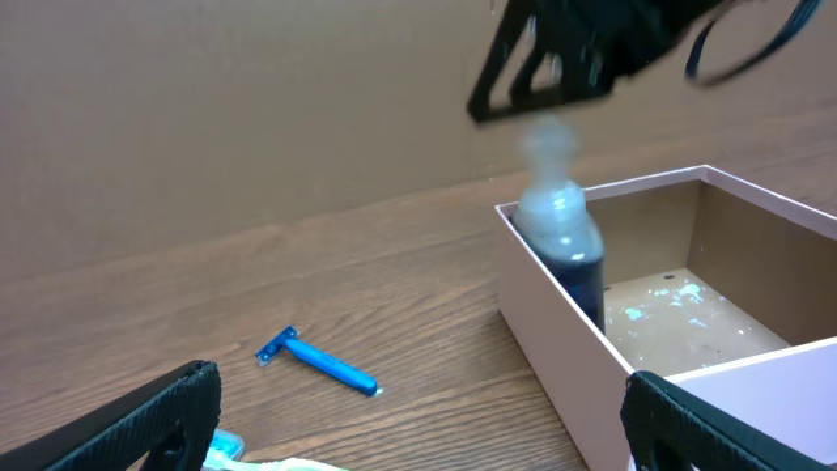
if the hand moves 3in straight ahead, does it still fall short of the blue razor
True or false?
true

Exercise: find the lateral displacement from the fingertips to the bottle. Reply in plain English.
It's 3.5in to the right.

How far ahead of the fingertips, in the direction they point, is the bottle? Reply in plain English.
It's 7.3in.

what's the side-to-side gap from the fingers to the blue razor
Reply in plain English.
Should be 3.2in to the left.

